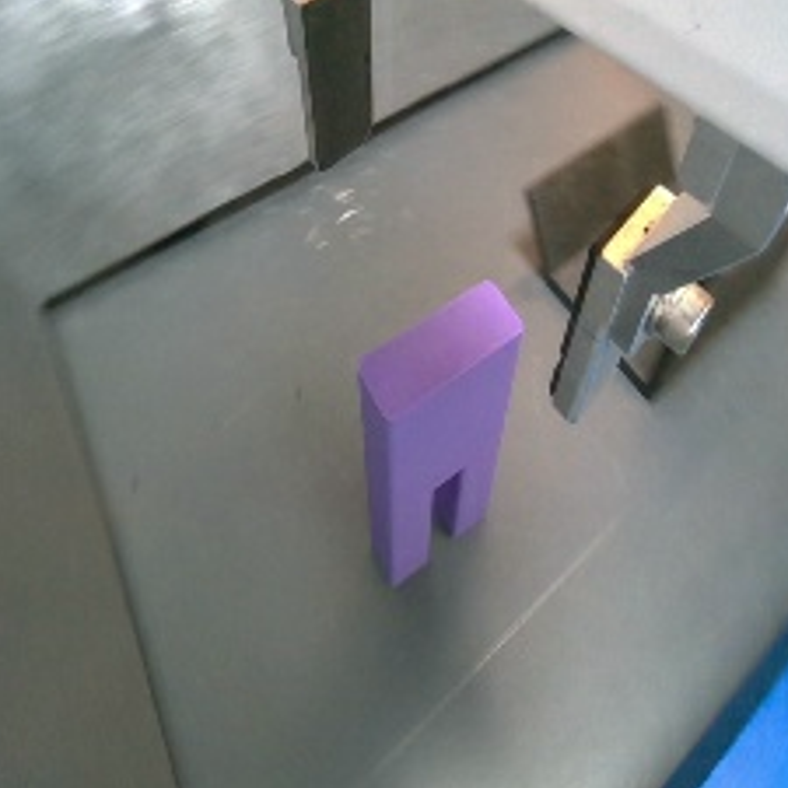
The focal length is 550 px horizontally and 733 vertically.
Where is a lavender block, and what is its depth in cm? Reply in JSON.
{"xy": [443, 425], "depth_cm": 18.2}
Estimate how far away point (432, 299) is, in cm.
31.8
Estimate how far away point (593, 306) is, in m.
0.111
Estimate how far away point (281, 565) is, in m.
0.244
